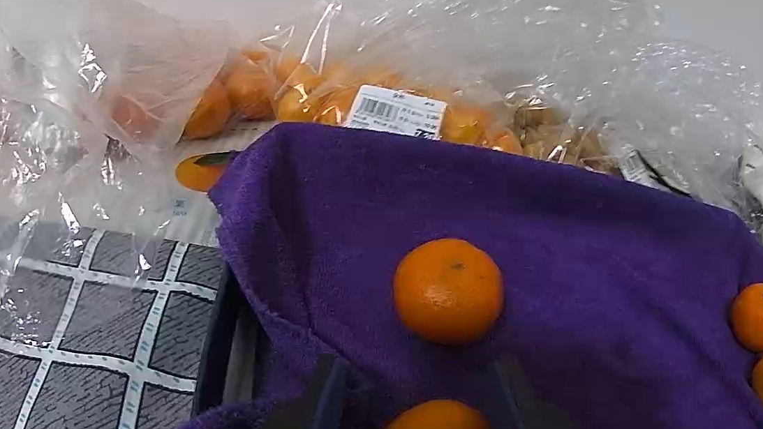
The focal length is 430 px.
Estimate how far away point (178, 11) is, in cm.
27.3
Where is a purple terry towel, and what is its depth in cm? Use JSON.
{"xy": [623, 278], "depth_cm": 22.3}
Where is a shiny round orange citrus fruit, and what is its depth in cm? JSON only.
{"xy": [449, 294], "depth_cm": 15.1}
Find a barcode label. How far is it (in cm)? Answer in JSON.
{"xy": [379, 108], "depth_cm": 25.8}
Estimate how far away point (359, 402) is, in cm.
12.7
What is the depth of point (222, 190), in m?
0.177
